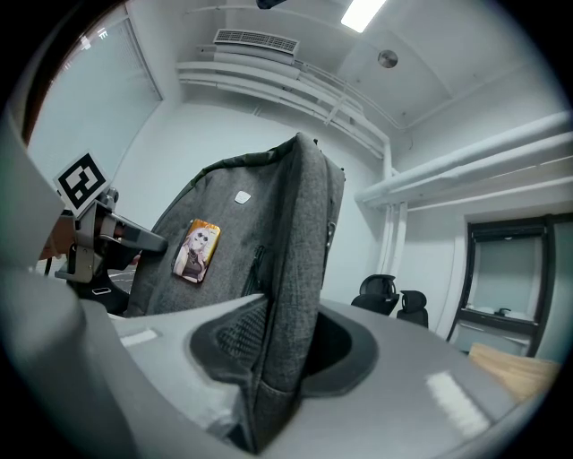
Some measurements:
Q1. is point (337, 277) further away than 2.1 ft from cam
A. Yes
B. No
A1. A

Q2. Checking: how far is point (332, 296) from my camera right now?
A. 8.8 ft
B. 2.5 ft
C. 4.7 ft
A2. C

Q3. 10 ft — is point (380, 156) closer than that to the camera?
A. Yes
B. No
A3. A

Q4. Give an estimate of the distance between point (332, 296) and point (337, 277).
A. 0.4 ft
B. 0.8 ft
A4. B

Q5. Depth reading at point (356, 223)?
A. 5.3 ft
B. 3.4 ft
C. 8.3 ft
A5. A

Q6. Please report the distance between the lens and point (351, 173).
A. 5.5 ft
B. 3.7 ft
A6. A

